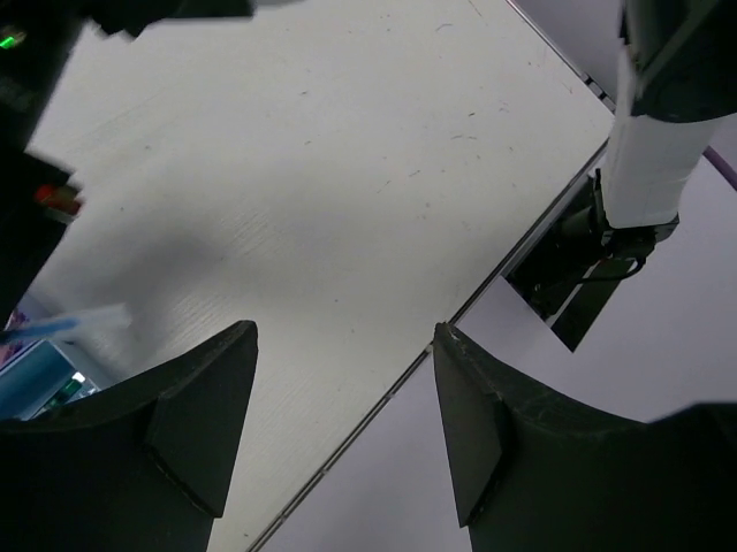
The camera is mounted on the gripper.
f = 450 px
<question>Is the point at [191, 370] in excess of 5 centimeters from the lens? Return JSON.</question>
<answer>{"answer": true}</answer>
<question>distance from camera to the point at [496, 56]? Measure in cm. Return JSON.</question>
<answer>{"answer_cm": 60.1}</answer>
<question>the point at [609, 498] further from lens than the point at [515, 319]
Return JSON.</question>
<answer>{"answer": false}</answer>
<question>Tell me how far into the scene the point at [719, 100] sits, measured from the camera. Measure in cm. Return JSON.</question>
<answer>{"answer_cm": 22.1}</answer>
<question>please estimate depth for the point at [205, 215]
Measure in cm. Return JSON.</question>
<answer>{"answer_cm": 44.6}</answer>
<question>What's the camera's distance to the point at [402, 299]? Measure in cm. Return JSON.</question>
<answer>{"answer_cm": 48.3}</answer>
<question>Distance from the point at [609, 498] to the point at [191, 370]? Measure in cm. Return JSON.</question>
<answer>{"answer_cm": 8.2}</answer>
